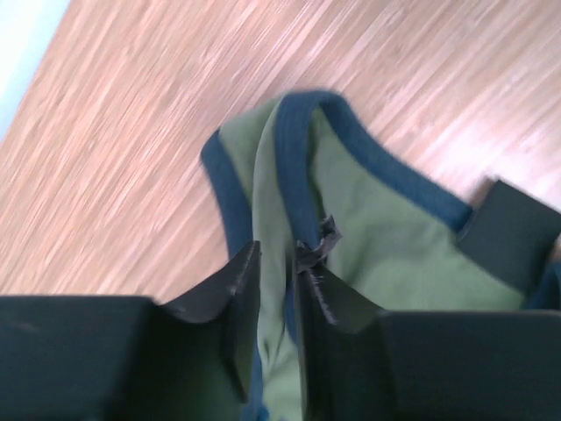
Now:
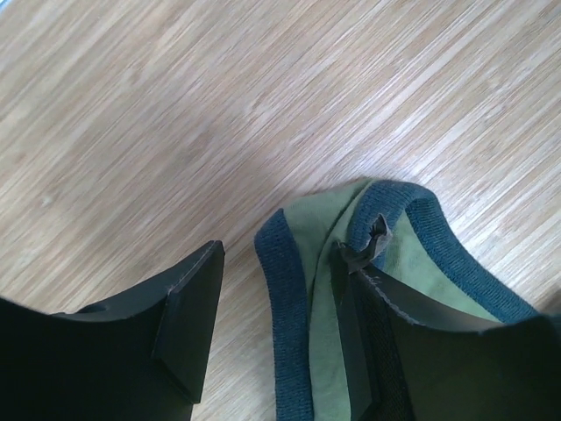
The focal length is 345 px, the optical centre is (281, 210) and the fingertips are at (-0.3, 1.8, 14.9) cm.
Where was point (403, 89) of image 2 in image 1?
[312, 15]
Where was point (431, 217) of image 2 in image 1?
[345, 118]
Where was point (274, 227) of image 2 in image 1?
[213, 148]
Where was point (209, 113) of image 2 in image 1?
[176, 67]
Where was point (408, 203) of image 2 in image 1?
[317, 108]
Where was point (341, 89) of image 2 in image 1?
[263, 27]
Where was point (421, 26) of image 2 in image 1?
out of view
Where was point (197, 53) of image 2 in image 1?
[165, 25]
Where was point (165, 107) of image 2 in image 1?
[149, 69]
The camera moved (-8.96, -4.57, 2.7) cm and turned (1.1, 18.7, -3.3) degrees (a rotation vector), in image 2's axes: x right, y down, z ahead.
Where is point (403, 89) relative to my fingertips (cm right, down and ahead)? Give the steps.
Match in image 1: (312, 15)
Lens distortion: small
With the camera's turn undone = (312, 15) rotated by (-1.1, -18.7, 3.3) degrees = (209, 19)
Disparity in x = 209 - 403 = -194 px
Pixels from centre = 209 - 281 = -72 px
Depth = (focal length · move right - pixels from centre · move ahead) / disparity = (345 · (-8.96) - (-72) · 2.7) / (-194) = (-3091.2 - (-194.4)) / (-194) = -2896.8 / (-194) = 14.9 cm
Right of the camera = (x - centre x) · depth / focal length = (403 - 281) · 14.9 / 345 = 5.3 cm
Down from the camera = (y - centre y) · depth / focal length = (89 - 210) · 14.9 / 345 = -5.2 cm
Offset = (right, down, depth) - fingertips = (5.3, -5.2, 14.9) - (-0.3, 1.8, 14.9) = (5.6, -7.0, 0.0) cm
Between the fingers? no
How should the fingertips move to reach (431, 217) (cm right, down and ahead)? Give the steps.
Match in image 1: (345, 118)
Lens distortion: small
With the camera's turn undone = (345, 118) rotated by (-1.1, -18.7, 3.3) degrees = (236, 126)
Disparity in x = 236 - 431 = -195 px
Pixels from centre = 236 - 281 = -45 px
Depth = (focal length · move right - pixels from centre · move ahead) / disparity = (345 · (-8.96) - (-45) · 2.7) / (-195) = (-3091.2 - (-121.5)) / (-195) = -2969.7 / (-195) = 15.2 cm
Right of the camera = (x - centre x) · depth / focal length = (431 - 281) · 15.2 / 345 = 6.6 cm
Down from the camera = (y - centre y) · depth / focal length = (217 - 210) · 15.2 / 345 = 0.3 cm
Offset = (right, down, depth) - fingertips = (6.6, 0.3, 15.2) - (-0.3, 1.8, 14.9) = (6.9, -1.5, 0.3) cm
Between the fingers? no
